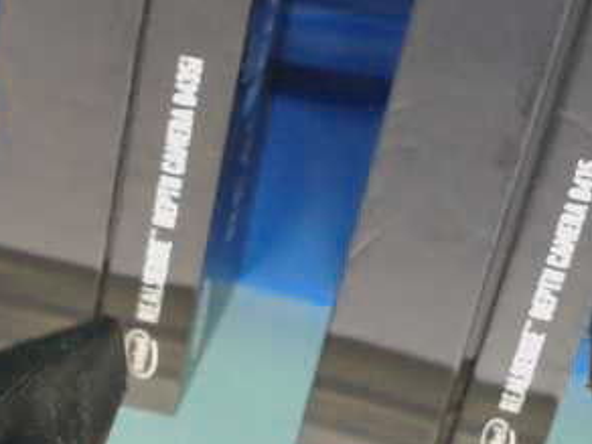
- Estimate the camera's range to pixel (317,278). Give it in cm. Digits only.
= 38.0
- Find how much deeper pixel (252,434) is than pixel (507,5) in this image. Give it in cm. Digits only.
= 6.6
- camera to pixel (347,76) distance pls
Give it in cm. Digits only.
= 35.9
